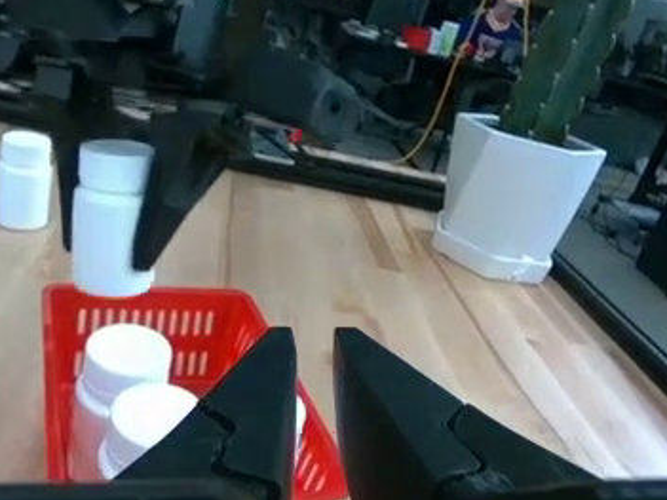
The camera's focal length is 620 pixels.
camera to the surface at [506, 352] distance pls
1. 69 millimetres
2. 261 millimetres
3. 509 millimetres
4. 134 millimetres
3
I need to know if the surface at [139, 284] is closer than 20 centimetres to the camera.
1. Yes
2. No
2
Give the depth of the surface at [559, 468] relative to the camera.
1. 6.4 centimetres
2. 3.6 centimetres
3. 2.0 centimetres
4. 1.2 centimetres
1
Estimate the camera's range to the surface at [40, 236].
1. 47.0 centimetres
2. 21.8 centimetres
1
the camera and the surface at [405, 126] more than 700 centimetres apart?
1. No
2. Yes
1
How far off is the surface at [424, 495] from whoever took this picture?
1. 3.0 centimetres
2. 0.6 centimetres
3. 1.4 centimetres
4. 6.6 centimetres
4
